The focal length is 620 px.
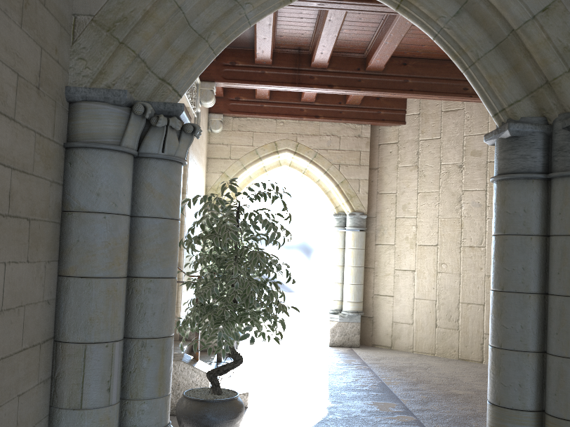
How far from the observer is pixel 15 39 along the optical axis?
180 centimetres

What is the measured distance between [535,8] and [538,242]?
2.98 feet

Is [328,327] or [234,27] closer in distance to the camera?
[234,27]

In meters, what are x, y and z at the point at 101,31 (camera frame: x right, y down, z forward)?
(-0.67, -0.66, 2.30)

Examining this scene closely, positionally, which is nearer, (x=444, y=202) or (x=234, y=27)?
(x=234, y=27)

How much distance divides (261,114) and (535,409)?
6.13 meters

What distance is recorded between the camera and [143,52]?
2372mm

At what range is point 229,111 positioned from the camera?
26.3ft

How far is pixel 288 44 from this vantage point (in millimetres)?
6449

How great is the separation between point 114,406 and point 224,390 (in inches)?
62.7

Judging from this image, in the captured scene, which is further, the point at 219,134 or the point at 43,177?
the point at 219,134

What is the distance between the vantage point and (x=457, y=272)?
24.5 feet

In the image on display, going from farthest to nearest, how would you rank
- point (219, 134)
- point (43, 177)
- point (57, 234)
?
point (219, 134) → point (57, 234) → point (43, 177)

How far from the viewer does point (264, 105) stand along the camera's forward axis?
8.06m

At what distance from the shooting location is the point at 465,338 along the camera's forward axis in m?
7.32

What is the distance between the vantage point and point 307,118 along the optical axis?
807 cm

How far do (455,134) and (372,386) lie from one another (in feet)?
11.5

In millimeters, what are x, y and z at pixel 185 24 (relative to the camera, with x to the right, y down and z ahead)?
(-386, -735, 2449)

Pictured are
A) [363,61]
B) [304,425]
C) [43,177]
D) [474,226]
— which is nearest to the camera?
[43,177]

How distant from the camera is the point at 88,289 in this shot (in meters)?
2.21

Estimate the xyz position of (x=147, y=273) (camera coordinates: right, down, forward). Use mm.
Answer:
(-525, 231, 2389)

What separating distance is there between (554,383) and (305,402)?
2850mm

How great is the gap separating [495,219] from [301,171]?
5.80m
